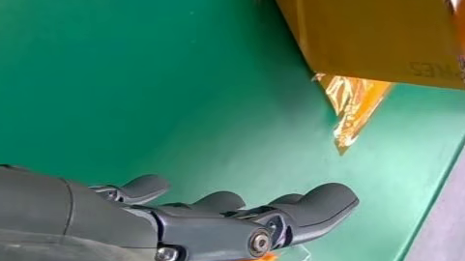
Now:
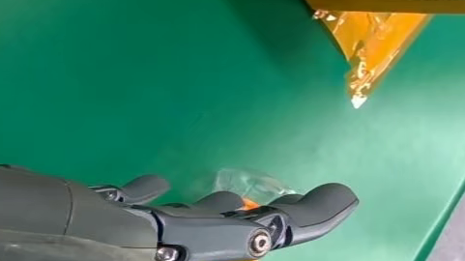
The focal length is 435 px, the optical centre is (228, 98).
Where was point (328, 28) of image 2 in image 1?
[322, 87]
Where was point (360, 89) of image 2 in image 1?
[344, 139]
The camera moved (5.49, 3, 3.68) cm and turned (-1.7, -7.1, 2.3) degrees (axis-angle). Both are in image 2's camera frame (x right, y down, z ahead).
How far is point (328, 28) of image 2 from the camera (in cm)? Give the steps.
Match in image 1: (322, 87)
Lens distortion: small
Without the rotation = (322, 87) rotated by (1.7, 7.1, -2.3) degrees = (380, 68)
Shift in x = 380 - 328 = 52 px
Pixels from centre = 380 - 228 = 152 px
Depth = (focal length * move right - pixels from centre * move ahead) / shift = (435 * 5.49 - 152 * 3.68) / 52 = (2388.15 - 559.36) / 52 = 1828.79 / 52 = 35.2 cm
